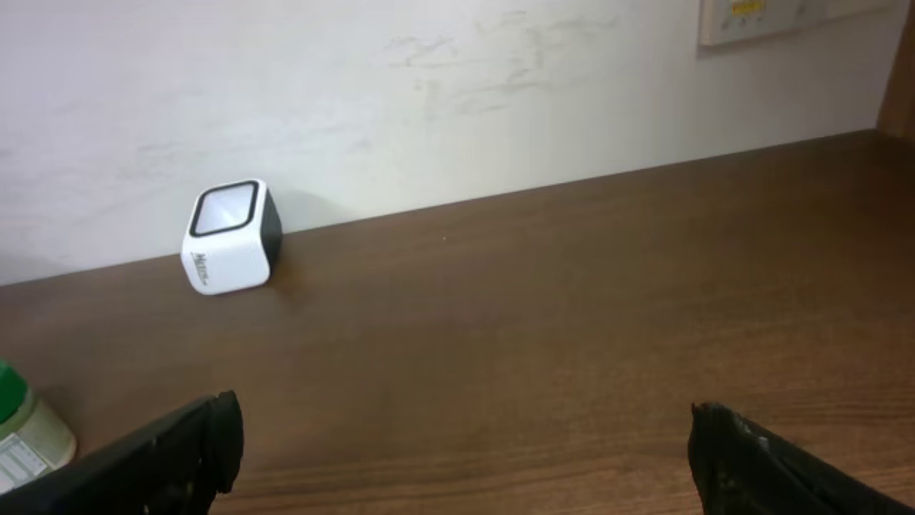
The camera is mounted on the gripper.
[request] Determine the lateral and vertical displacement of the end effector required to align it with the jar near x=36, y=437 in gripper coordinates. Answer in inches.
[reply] left by 11.1 inches; down by 6.7 inches
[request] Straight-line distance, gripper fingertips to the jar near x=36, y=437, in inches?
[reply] 14.4 inches
